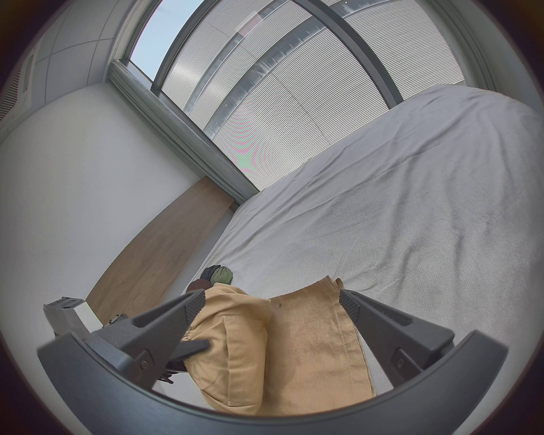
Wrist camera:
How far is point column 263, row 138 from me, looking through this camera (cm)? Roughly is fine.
114
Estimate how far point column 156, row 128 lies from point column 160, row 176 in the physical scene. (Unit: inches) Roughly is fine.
22
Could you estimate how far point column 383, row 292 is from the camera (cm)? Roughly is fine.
17
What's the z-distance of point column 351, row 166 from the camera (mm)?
513
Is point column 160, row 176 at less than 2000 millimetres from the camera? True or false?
True.
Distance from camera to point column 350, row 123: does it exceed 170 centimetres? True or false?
False.
